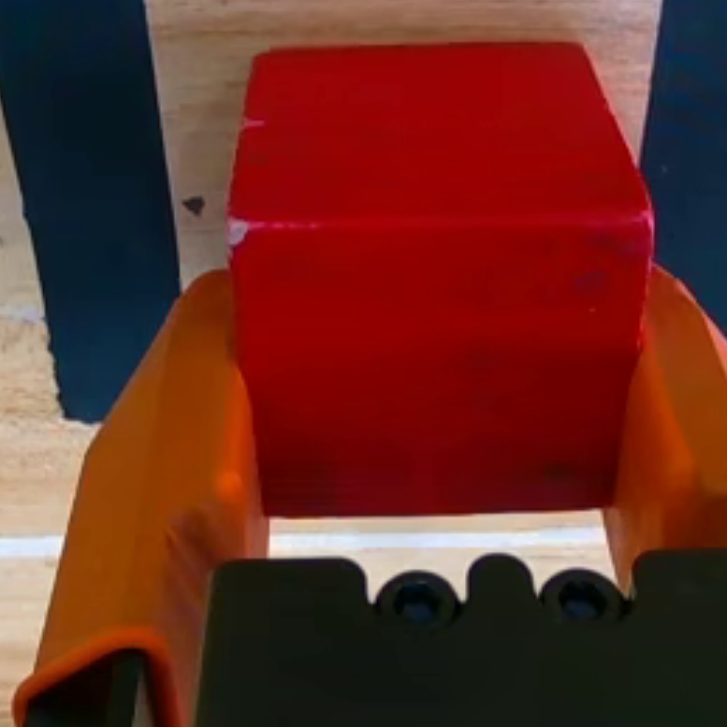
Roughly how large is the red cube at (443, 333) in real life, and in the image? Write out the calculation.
True size: about 5.3 cm
Opposite edges: (436, 49), (449, 512)
Size in pixels = sqrt((449 - 436)^2 + (512 - 49)^2) = 463 px
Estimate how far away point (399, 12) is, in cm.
13.3
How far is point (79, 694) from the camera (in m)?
0.09
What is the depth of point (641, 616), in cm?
7.6
